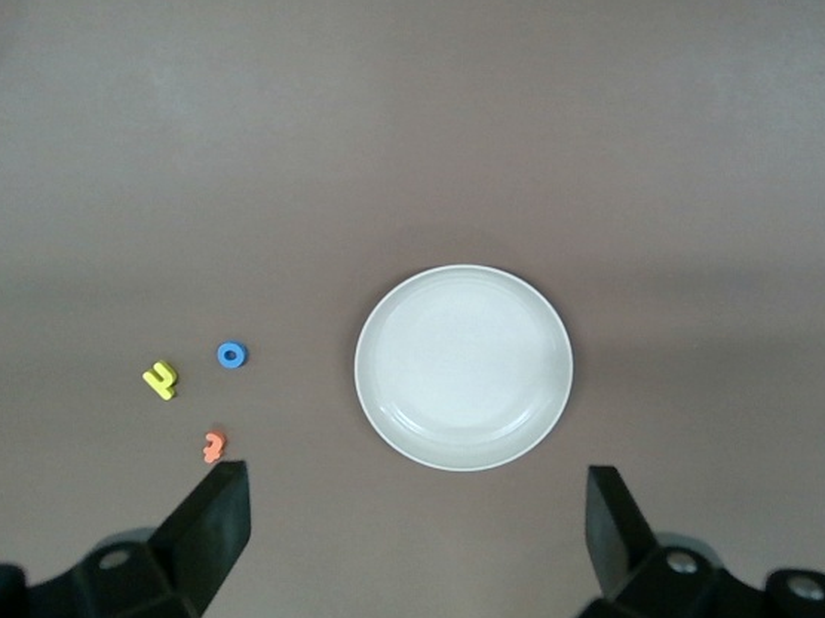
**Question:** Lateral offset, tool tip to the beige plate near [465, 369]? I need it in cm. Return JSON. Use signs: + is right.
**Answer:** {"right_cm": 1.9}

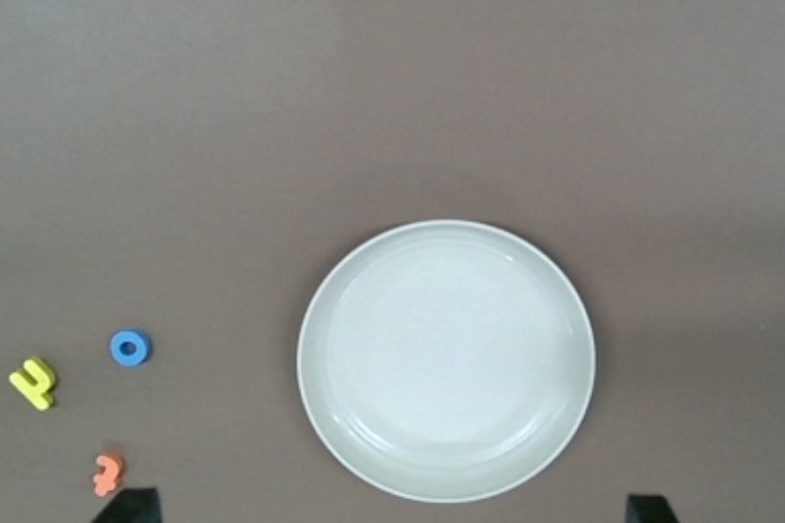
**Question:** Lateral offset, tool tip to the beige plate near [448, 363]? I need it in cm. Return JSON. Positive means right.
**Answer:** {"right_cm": 1.2}

